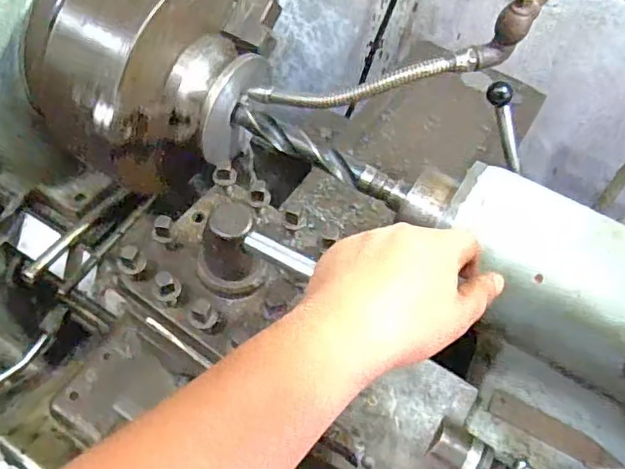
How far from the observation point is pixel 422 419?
0.527 metres

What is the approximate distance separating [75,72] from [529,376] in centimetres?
54.4

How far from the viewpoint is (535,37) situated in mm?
1069

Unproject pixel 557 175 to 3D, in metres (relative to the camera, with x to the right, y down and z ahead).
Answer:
(0.502, -0.121, 1.218)

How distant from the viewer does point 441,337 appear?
34.6 centimetres

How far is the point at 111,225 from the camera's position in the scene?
77.9 cm

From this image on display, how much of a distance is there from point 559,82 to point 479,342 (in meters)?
0.674

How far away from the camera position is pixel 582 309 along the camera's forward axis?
486mm

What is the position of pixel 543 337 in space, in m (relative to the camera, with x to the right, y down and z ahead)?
(0.199, 0.089, 0.510)

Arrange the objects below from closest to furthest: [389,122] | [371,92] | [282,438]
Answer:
[282,438], [371,92], [389,122]

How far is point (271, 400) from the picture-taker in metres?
0.315

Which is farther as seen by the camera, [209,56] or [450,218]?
[209,56]

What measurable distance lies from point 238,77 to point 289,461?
408mm

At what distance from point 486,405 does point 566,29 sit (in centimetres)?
72.6

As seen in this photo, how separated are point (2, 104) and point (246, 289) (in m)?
0.377

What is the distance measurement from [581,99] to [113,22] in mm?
882

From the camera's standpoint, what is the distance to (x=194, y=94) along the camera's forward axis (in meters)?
0.592

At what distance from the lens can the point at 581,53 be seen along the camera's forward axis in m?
1.045

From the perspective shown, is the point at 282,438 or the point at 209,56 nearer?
the point at 282,438

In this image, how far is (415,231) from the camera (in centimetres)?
37.4

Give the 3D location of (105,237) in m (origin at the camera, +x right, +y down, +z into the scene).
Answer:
(-0.279, 0.004, 0.774)

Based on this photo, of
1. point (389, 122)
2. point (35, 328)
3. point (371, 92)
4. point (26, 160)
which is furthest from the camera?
point (35, 328)
